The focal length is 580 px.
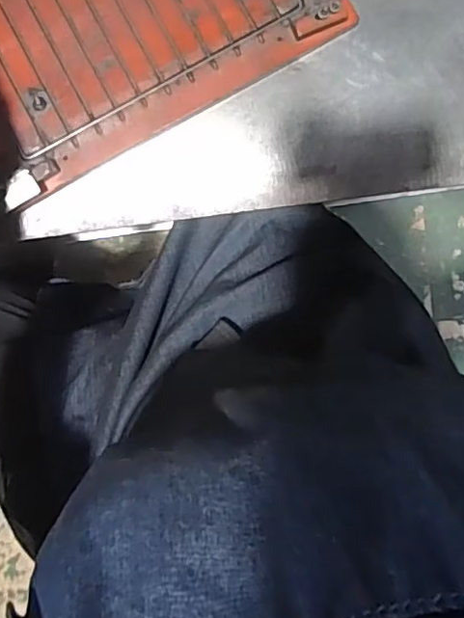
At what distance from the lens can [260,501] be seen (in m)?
0.26

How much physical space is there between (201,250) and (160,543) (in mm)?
384

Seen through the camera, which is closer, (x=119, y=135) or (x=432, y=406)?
(x=432, y=406)

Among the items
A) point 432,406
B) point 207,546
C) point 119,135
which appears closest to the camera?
point 207,546

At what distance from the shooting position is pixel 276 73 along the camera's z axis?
1.390 ft

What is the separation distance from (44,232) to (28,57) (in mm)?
136

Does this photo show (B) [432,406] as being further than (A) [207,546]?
Yes

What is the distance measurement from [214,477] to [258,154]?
0.25m

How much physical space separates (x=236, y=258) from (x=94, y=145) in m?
0.20

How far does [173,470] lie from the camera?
27.9 cm

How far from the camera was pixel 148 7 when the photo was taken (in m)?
0.40

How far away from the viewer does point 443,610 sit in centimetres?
21.3

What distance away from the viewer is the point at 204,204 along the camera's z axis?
1.447ft

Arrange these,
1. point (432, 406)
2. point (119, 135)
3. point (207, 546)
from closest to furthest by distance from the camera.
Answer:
1. point (207, 546)
2. point (432, 406)
3. point (119, 135)

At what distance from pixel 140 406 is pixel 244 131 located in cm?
24.0

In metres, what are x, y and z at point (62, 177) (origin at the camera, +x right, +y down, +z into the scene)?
(-0.130, -0.101, 0.418)

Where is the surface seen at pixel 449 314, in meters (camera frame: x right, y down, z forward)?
(0.405, 0.000, 1.134)

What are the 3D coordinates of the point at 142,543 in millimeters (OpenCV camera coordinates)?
(-38, 92, 252)

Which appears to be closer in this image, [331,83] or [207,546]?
[207,546]

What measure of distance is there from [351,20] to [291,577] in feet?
1.19

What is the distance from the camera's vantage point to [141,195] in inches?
17.24

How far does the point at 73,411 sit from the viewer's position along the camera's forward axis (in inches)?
21.28

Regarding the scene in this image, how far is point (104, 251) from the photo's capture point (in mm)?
1128
